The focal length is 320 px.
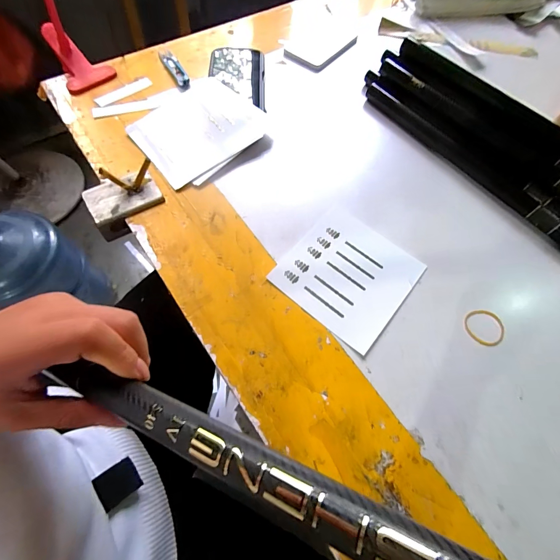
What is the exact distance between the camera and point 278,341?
320 millimetres

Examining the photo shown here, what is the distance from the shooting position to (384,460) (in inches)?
11.05

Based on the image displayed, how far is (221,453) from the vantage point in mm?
134

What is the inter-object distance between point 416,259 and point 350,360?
0.143 metres

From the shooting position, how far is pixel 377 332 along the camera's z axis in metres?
0.330

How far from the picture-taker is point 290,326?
327mm

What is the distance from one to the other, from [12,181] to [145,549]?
133.9 centimetres

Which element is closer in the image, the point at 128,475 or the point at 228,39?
the point at 128,475

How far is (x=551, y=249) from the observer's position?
373 millimetres

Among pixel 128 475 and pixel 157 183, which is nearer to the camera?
pixel 128 475

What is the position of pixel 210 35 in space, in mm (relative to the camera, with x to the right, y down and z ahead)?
(-116, -403, 531)

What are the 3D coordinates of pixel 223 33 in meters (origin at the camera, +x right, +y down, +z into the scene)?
(-0.096, -0.416, 0.542)

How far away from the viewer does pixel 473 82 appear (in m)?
0.411

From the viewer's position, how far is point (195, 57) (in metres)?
0.506

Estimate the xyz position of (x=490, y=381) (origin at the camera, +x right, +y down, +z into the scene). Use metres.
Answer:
(0.206, 0.099, 0.315)

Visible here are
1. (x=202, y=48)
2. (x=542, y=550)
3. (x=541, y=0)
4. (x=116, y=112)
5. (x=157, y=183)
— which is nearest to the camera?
(x=542, y=550)

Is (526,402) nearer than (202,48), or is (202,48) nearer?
(526,402)

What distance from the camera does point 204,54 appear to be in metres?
0.505

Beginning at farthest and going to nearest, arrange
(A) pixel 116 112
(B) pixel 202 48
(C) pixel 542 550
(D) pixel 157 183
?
(B) pixel 202 48, (A) pixel 116 112, (D) pixel 157 183, (C) pixel 542 550

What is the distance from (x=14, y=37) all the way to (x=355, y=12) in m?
1.182

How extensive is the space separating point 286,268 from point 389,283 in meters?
0.114

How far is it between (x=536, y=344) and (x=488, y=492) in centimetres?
15.0

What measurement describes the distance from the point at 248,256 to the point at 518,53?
0.600 meters
